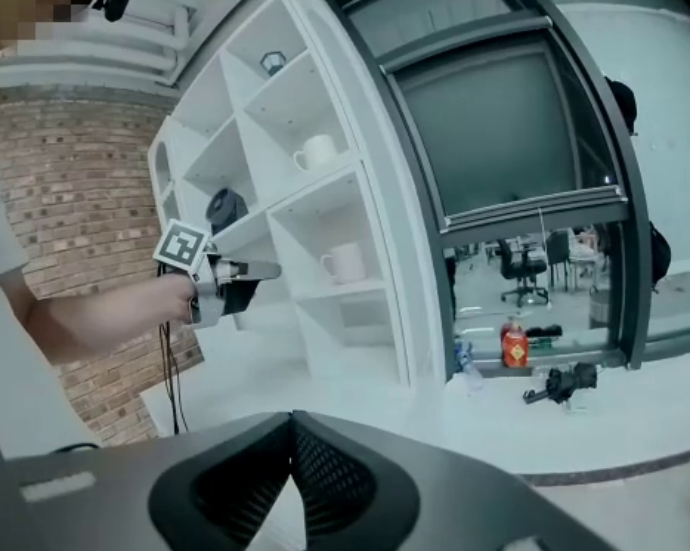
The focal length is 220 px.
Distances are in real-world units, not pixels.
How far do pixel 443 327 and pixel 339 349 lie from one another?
534mm

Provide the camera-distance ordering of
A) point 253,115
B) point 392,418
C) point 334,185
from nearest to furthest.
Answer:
1. point 392,418
2. point 334,185
3. point 253,115

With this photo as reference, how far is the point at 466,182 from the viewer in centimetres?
96.3

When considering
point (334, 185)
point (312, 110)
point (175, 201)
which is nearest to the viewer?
point (334, 185)

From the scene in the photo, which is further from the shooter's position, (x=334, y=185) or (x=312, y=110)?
(x=312, y=110)

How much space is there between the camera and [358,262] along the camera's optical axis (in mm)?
559

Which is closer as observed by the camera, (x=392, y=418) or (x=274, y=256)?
(x=392, y=418)

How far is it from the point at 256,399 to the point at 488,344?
3.773 feet

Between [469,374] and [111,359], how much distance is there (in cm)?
166.5

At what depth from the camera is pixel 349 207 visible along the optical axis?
2.625 ft

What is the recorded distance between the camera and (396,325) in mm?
476

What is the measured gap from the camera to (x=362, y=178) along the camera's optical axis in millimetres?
454

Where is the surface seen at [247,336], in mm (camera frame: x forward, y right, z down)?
(1072, -511, 318)

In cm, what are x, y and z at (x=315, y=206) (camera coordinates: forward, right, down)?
(64.4, -8.1, -20.3)

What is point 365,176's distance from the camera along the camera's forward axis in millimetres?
452

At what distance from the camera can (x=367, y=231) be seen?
801 millimetres

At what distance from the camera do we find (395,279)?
18.38 inches

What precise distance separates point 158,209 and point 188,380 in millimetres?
846

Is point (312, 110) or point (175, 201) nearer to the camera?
point (312, 110)

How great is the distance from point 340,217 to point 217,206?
0.46 meters

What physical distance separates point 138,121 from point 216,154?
3.054 feet

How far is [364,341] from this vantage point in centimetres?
77.2

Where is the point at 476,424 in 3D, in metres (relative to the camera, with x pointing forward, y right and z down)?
(0.702, 0.523, 0.531)
